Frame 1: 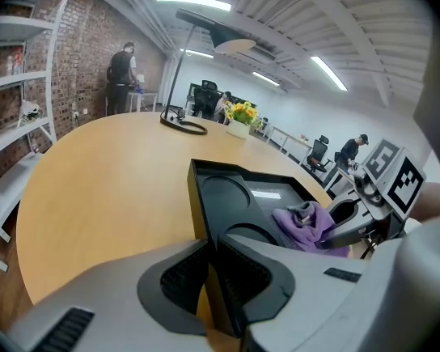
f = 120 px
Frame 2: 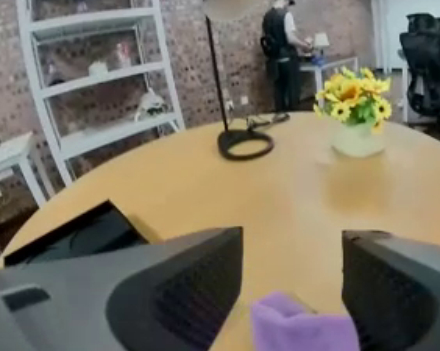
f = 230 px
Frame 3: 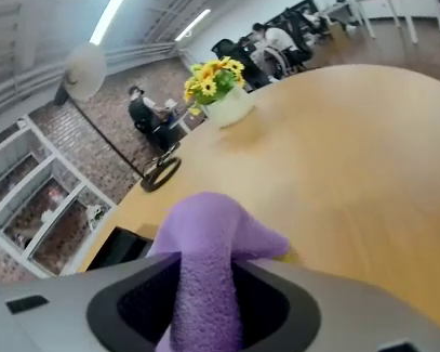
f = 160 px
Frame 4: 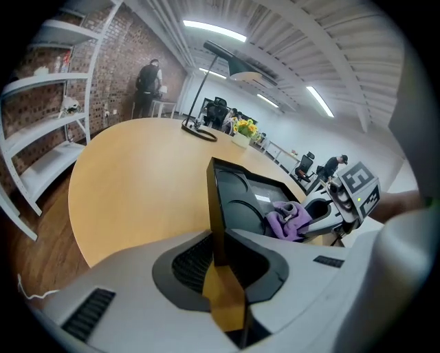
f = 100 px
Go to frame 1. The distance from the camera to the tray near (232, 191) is 0.19 m.
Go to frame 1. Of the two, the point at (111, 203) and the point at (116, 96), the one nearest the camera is the point at (111, 203).
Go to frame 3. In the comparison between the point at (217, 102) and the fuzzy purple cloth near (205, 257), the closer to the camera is the fuzzy purple cloth near (205, 257).
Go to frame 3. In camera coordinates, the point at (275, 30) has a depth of 1.74 m.
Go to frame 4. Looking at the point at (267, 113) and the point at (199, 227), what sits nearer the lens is the point at (199, 227).
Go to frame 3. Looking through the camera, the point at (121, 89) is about 2.76 m away.
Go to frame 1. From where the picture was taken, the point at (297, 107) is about 3.85 m away.
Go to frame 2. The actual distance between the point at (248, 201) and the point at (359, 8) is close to 5.67 m.
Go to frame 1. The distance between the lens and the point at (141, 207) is 0.15 m.
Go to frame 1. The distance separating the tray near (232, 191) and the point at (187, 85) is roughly 5.43 m.
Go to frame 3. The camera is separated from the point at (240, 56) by 1.55 m.
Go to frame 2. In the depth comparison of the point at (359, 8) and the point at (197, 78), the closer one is the point at (197, 78).
